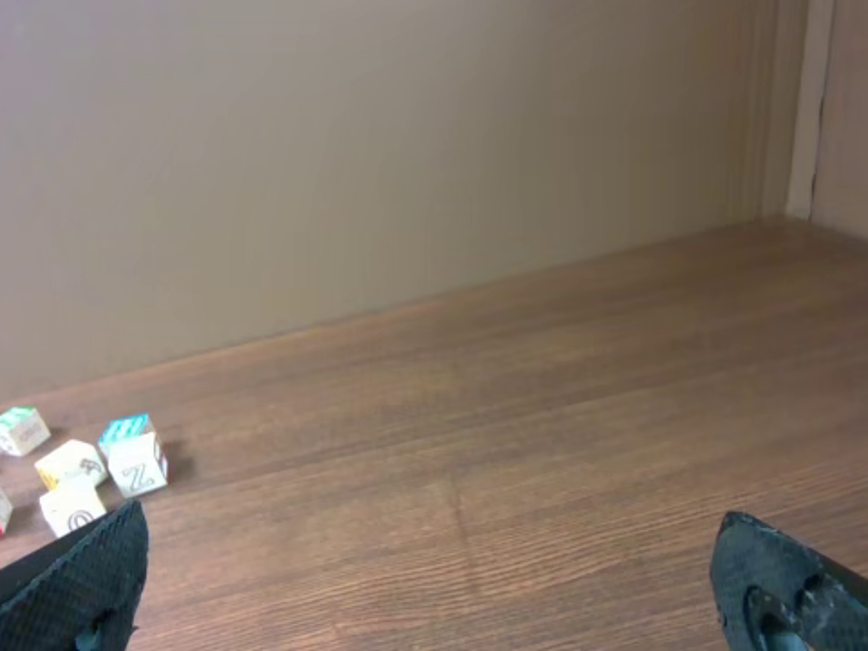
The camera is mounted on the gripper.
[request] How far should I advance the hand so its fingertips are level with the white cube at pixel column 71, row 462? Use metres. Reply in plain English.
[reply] Counting only the direction the gripper points, the white cube at pixel column 71, row 462 is ahead of the jaw tips by 0.266 m.
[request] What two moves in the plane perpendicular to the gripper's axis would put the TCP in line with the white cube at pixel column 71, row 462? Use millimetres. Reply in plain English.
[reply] The in-plane displacement from the gripper axis to the white cube at pixel column 71, row 462 amounts to 260 mm left and 193 mm down.
